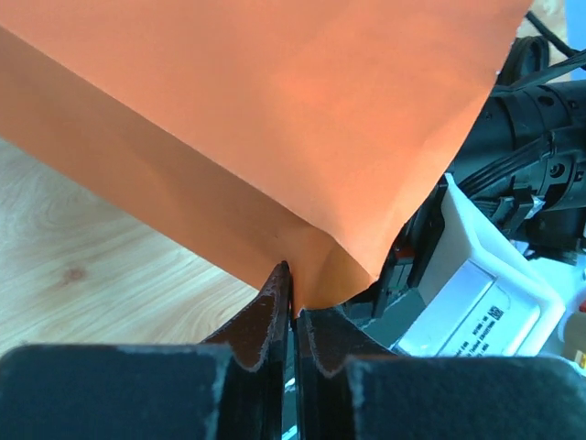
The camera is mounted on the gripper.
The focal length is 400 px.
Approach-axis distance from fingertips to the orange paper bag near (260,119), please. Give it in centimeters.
2.0 centimeters
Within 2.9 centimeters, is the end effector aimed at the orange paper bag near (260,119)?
No
